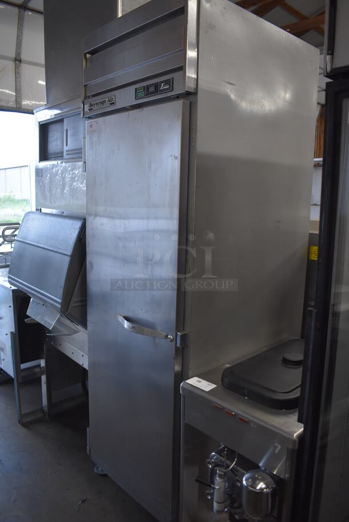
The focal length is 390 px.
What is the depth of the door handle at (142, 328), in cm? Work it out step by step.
Edge pixels: (117, 319), (172, 342)
Physical size ≈ 24.7 cm
Size in pixels = √((172 - 117)² + (342 - 319)²) = 60 px
Depth = focal length × physical size / size in pixels = 390 × 24.7 / 60 = 160.6 cm
